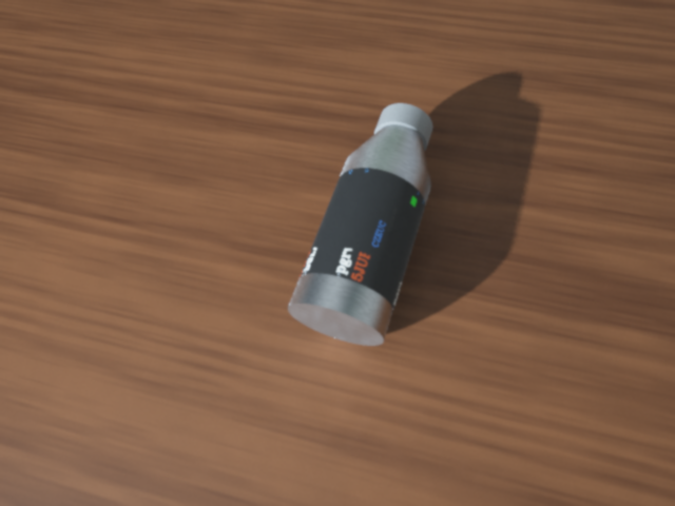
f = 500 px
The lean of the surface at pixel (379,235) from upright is 67°.
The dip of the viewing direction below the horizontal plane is 64°.
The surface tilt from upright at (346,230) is 76°.
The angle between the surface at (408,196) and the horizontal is 43°.
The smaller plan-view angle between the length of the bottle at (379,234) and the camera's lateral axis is 71°.
